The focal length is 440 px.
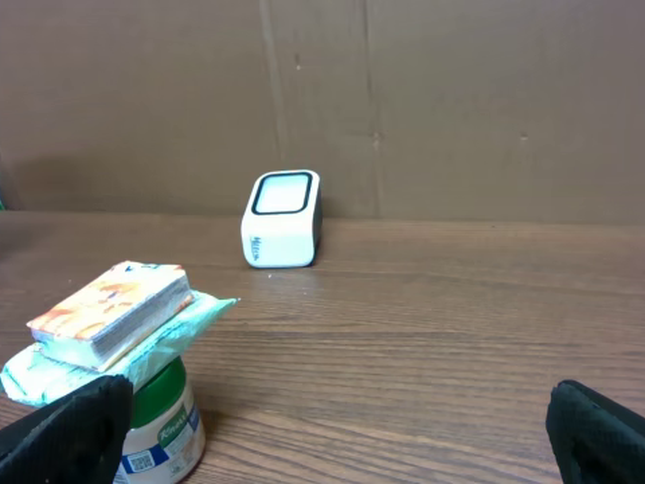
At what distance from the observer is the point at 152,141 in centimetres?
74.6

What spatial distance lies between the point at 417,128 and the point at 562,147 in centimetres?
18.2

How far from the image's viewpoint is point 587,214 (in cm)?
55.0

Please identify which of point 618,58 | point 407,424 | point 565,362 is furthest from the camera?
point 618,58

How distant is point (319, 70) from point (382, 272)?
290 mm

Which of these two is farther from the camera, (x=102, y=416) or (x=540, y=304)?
(x=540, y=304)

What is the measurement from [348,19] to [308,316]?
37.6 centimetres

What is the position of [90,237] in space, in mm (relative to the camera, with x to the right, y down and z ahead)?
(-378, -8, 727)

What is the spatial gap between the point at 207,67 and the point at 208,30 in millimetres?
51

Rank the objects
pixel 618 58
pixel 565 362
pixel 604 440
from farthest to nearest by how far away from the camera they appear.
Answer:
pixel 618 58
pixel 565 362
pixel 604 440

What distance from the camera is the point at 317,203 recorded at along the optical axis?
552 mm

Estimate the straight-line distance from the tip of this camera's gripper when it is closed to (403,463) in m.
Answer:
0.222

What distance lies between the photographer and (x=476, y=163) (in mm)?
571

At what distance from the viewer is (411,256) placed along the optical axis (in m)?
0.532

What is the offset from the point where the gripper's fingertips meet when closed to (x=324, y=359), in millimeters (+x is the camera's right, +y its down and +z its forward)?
(-2, 68, 287)

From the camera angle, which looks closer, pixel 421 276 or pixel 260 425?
pixel 260 425

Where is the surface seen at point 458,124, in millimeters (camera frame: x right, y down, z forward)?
(177, -153, 557)

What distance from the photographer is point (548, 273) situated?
1.509 ft

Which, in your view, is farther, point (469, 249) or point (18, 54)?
point (18, 54)

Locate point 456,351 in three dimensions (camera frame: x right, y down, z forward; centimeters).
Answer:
(11.5, 9.4, 37.0)

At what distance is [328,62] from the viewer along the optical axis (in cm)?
58.1

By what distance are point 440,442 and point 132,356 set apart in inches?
8.03

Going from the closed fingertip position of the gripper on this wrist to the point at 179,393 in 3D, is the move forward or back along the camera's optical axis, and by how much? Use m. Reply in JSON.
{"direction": "forward", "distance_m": 0.182}

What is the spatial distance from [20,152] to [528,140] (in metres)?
0.928

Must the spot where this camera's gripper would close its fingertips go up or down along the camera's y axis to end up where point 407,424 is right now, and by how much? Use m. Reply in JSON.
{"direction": "down", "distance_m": 0.096}

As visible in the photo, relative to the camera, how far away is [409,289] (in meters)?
0.466

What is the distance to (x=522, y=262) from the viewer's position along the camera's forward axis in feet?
1.597
